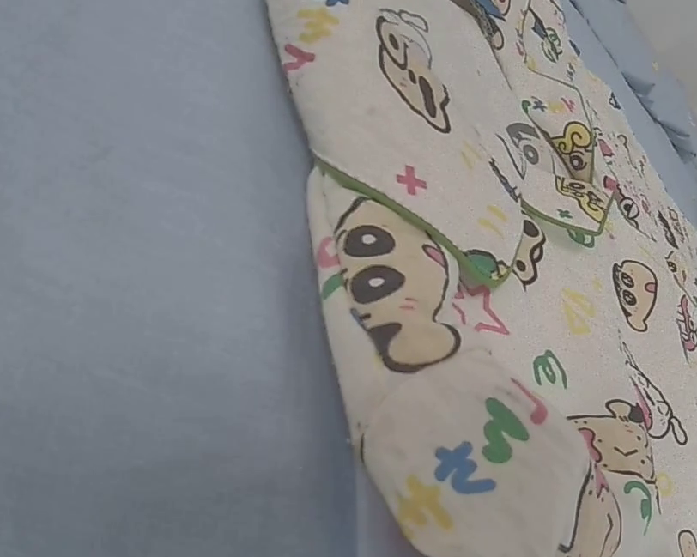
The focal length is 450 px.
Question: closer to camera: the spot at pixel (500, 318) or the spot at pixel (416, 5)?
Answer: The spot at pixel (500, 318)

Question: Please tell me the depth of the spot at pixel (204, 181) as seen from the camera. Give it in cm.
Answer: 10.1 centimeters

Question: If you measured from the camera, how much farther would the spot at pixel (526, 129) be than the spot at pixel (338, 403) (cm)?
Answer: 12.6 centimeters

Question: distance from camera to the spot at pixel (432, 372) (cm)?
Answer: 8.4 centimeters

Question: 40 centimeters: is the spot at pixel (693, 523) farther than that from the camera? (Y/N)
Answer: N

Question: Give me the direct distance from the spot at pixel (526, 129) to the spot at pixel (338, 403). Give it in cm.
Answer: 18.9 centimeters

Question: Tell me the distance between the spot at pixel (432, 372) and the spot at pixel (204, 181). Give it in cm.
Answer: 6.3 centimeters

